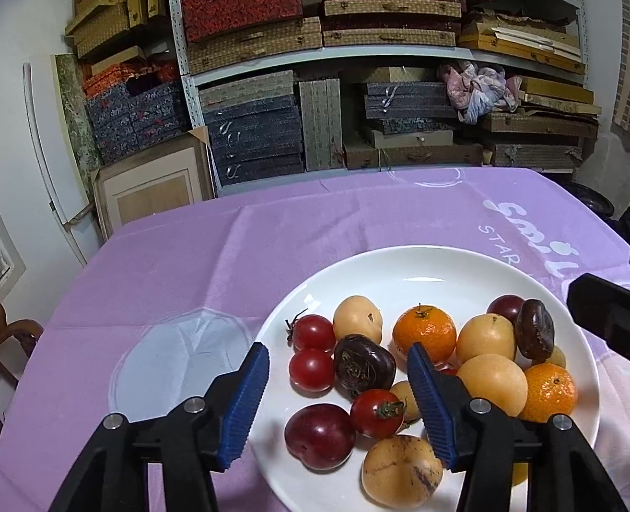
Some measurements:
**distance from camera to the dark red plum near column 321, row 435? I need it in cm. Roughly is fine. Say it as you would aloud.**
fourteen centimetres

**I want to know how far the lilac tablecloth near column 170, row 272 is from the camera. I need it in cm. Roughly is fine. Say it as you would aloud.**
thirty-eight centimetres

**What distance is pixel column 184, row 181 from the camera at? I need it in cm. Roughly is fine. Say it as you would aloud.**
one hundred twelve centimetres

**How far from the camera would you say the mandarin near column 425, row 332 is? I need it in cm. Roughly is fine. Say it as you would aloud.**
eighteen centimetres

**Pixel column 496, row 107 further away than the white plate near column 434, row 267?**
yes

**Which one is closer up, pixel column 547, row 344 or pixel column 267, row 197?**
pixel column 547, row 344

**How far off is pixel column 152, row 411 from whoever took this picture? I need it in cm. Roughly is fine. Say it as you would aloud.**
twenty-one centimetres

